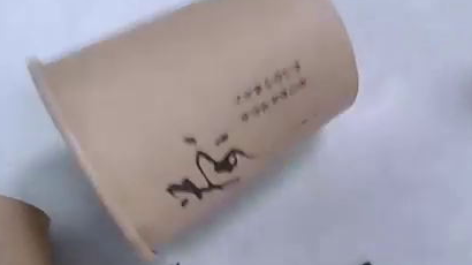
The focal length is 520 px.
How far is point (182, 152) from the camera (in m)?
0.135
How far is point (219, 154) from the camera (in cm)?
14.0
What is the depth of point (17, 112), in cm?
21.8
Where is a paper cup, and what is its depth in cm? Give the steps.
Location: (198, 107)
Opposite edges: (81, 165), (335, 11)
Apparent size = √((335 - 81)² + (165 - 11)²) = 297 px
Real size ≈ 8.0 cm
Distance = focal length · real size / apparent size = 520 · 8.0 / 297 = 14.0 cm
